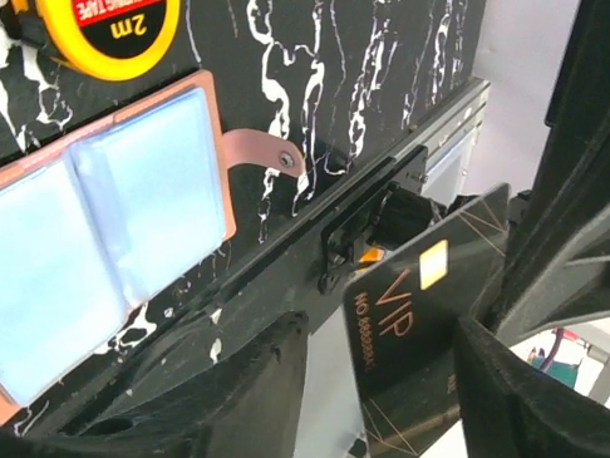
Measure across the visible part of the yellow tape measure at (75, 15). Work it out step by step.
Real size ≈ 5.5 cm
Edges: (18, 15), (178, 15)
Size in the image = 178 - 18 = 160 px
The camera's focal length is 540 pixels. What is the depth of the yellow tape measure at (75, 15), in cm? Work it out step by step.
Depth = focal length × real size / size in the image = 540 × 5.5 / 160 = 18.6 cm
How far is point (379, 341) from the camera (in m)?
0.127
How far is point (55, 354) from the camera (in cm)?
24.2
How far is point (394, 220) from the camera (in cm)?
51.7
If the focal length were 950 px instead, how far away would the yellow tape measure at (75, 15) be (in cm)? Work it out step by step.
Depth = focal length × real size / size in the image = 950 × 5.5 / 160 = 32.7 cm
